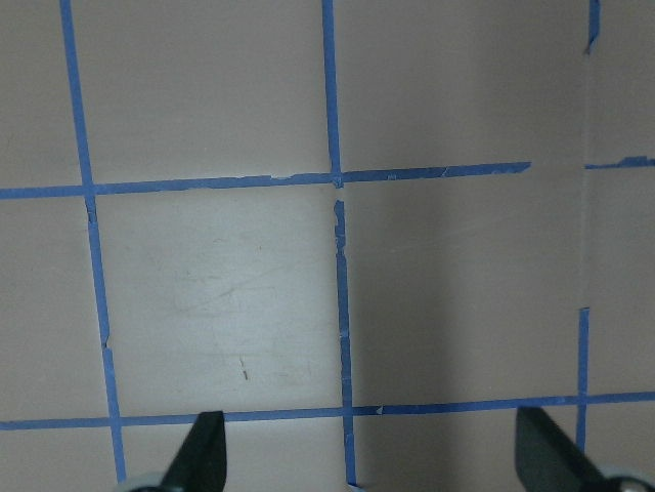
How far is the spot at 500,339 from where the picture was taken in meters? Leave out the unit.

0.478

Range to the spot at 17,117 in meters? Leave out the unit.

0.447

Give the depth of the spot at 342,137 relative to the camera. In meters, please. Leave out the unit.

0.449

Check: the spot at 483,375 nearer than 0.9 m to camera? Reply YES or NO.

YES

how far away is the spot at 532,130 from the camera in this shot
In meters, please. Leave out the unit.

0.447

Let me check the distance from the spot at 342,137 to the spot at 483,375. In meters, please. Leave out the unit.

0.278

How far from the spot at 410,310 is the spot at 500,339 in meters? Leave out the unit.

0.097

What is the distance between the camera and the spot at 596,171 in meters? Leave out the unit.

0.453

